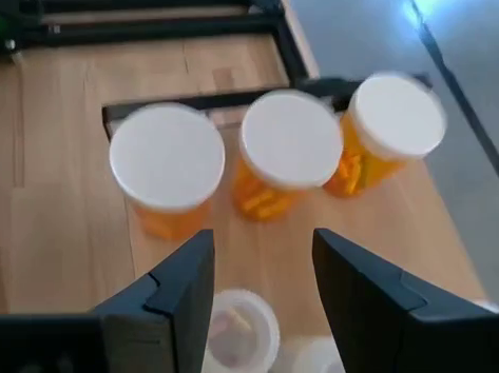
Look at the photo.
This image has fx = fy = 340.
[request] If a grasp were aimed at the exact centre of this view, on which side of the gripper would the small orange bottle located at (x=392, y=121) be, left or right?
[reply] right
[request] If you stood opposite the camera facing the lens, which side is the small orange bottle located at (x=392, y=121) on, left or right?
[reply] left
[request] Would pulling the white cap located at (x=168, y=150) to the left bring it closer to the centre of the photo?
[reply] no
